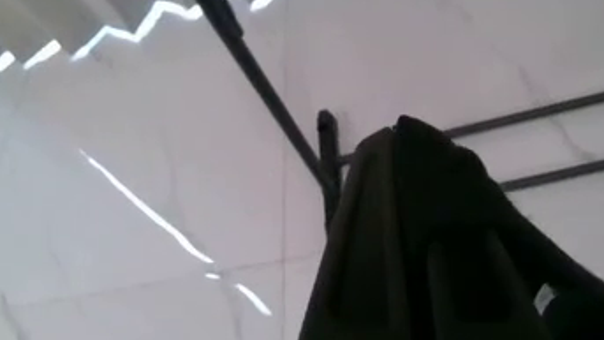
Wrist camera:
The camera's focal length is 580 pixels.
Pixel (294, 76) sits 131.0cm from the camera.
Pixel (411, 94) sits 118.2cm from the camera.
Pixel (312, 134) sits 121.8cm from the camera.
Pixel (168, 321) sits 111.0cm from the camera.
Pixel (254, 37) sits 141.0cm from the camera.
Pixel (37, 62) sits 162.6cm from the camera.
